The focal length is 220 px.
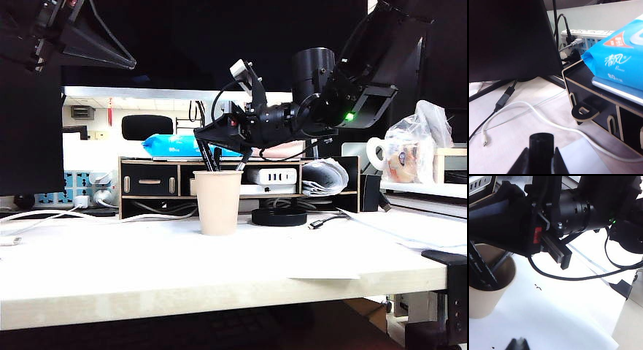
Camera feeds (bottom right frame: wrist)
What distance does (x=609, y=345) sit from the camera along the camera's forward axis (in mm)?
387

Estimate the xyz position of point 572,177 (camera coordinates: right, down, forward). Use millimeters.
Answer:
(45, -237, 625)

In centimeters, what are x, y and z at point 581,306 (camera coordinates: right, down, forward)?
(4.7, 7.8, 41.6)

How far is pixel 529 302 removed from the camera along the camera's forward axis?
37.6 cm

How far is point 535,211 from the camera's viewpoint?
0.217 meters

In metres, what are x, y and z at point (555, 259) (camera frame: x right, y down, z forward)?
(-0.001, -0.004, 0.217)

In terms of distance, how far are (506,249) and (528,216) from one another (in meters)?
0.043

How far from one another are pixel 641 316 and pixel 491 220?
59.26 inches

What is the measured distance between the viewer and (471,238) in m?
0.225

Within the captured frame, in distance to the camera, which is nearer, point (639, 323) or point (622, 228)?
point (622, 228)

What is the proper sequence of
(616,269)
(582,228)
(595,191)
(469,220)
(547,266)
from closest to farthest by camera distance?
(469,220) < (595,191) < (582,228) < (547,266) < (616,269)

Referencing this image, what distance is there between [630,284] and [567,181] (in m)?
0.343

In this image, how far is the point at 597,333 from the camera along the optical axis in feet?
1.285

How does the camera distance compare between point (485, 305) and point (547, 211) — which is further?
point (485, 305)

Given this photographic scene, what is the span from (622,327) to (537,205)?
133.8cm

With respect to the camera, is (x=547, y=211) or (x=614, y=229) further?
(x=614, y=229)

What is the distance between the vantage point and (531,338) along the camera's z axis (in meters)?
0.340

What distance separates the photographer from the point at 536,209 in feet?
0.713

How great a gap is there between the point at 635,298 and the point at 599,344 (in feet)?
4.372

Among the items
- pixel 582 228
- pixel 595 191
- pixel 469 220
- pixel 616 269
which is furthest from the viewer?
pixel 616 269

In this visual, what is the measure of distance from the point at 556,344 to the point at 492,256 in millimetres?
167

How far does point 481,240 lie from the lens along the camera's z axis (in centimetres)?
22.8

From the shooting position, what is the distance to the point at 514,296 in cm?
37.3
